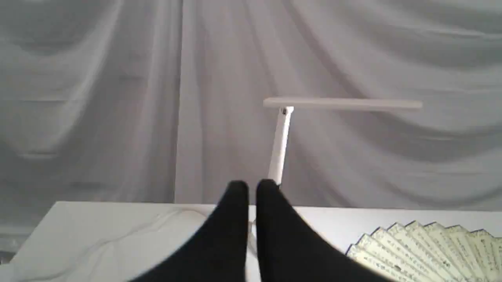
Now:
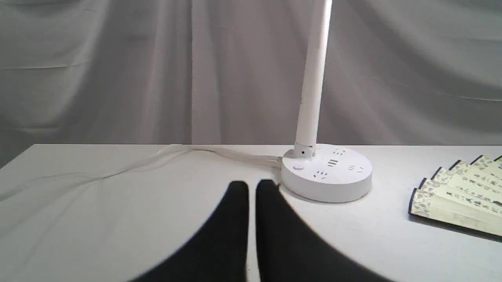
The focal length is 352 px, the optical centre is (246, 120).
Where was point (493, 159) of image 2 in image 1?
[403, 226]
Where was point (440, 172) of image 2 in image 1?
[363, 238]
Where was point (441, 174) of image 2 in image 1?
[363, 240]
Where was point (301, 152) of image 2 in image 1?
hidden
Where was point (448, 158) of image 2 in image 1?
[373, 223]
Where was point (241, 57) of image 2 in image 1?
[223, 101]
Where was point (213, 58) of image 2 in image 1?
[199, 100]
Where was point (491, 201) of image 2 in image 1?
[393, 265]
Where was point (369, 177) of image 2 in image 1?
hidden
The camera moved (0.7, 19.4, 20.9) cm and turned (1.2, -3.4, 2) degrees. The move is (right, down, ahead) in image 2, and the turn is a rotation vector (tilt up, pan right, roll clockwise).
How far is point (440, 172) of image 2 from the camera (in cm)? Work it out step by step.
Same point in image 1: (363, 238)
Lens distortion: small
With the camera's turn undone = (363, 238) rotated by (-1.2, 3.4, -2) degrees = (392, 244)
Parallax in y = 244 - 172 = 72 px
Pixels from centre = 244 - 120 = 124 px
Depth = (focal length · move down - pixels from centre · move ahead) / parallax = (352 · 19.4 - 124 · 20.9) / 72 = (6828.8 - 2591.6) / 72 = 4237.2 / 72 = 58.8 cm
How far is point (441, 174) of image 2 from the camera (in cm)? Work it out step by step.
Same point in image 1: (363, 240)
Lens distortion: small
With the camera's turn undone = (363, 240) rotated by (-1.2, 3.4, -2) degrees = (392, 246)
Parallax in y = 246 - 174 = 72 px
Pixels from centre = 246 - 120 = 126 px
Depth = (focal length · move down - pixels from centre · move ahead) / parallax = (352 · 19.4 - 126 · 20.9) / 72 = (6828.8 - 2633.4) / 72 = 4195.4 / 72 = 58.3 cm
